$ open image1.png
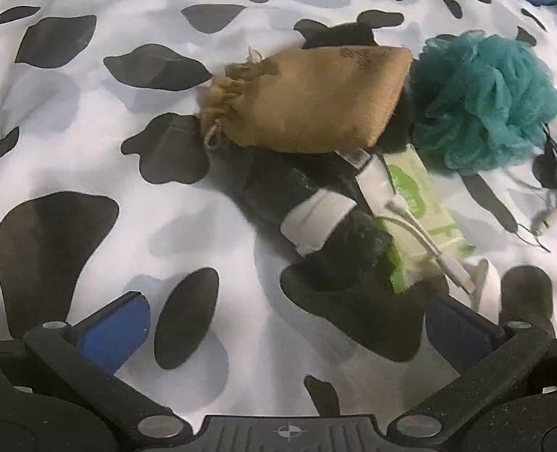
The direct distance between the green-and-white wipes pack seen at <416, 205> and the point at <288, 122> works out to 9.9 cm.
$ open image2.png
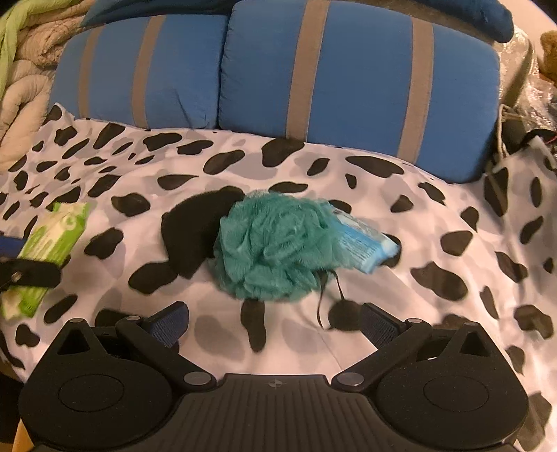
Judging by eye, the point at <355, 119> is 43.5 cm from the camera.
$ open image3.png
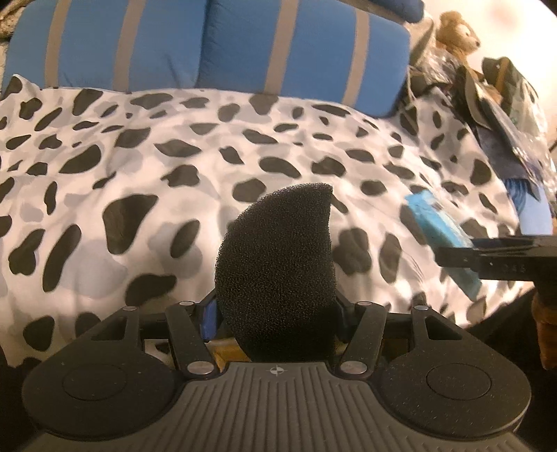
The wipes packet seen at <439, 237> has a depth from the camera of 22.1 cm.
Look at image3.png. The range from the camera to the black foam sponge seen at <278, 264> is 11.0 cm.
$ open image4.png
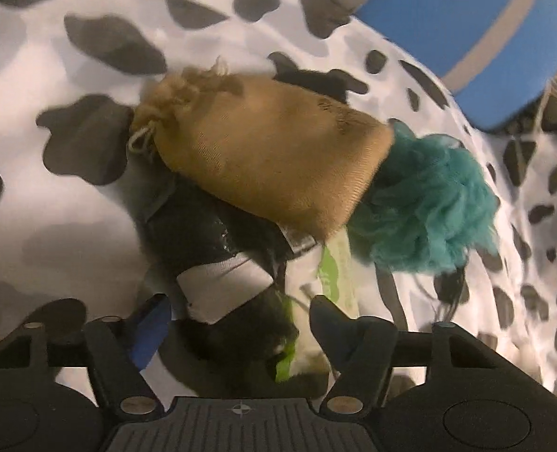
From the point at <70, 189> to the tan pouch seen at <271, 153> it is 9.8 cm.
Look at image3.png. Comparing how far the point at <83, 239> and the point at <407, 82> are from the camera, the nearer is the point at <83, 239>.
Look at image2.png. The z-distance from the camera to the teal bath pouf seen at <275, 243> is 21.1 cm.
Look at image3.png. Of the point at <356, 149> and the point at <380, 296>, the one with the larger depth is the point at <356, 149>.
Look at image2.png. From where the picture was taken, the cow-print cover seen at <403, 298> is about 24.9 cm away.
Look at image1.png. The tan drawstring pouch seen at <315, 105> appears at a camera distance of 23.7 cm.
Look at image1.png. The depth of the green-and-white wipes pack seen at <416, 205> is 27.0 cm.
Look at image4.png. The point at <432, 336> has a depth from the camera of 8.9 cm.
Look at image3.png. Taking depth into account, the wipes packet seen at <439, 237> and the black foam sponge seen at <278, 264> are 19.5 cm apart.
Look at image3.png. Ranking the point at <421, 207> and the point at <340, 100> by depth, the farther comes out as the point at <340, 100>.
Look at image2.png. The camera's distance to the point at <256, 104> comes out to 47.7 cm.
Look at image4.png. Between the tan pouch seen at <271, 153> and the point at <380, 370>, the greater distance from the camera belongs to the tan pouch seen at <271, 153>.
